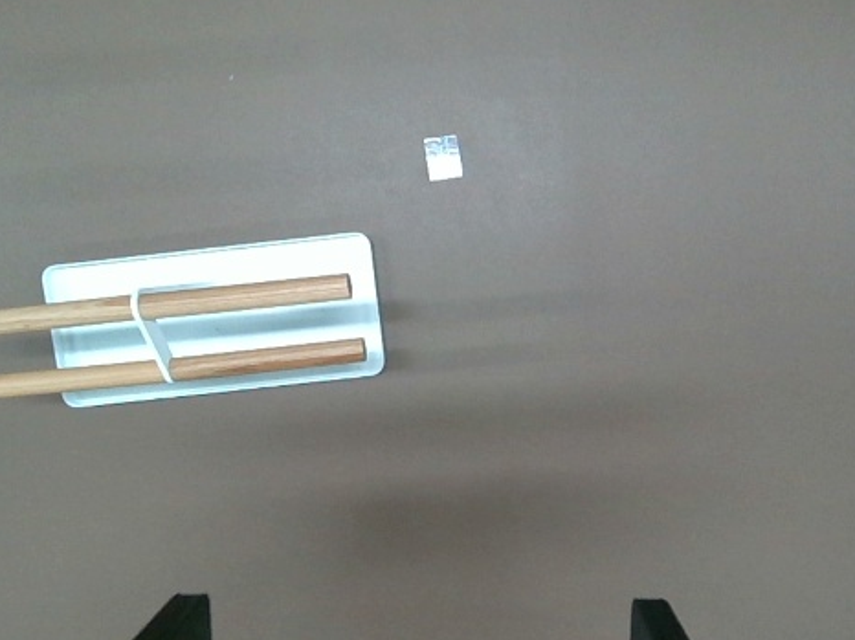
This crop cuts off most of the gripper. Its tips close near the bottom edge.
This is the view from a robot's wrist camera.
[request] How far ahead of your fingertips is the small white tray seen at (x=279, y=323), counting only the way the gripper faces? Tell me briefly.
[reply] Approximately 0.369 m.
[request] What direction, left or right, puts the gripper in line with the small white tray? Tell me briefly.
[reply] From what I can see, left.
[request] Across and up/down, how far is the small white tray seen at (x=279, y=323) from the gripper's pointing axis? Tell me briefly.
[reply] Move 0.130 m left and 0.045 m up.
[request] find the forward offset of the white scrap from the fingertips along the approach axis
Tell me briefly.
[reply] 0.372 m.
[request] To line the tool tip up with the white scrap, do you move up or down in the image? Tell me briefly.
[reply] Camera frame says up.
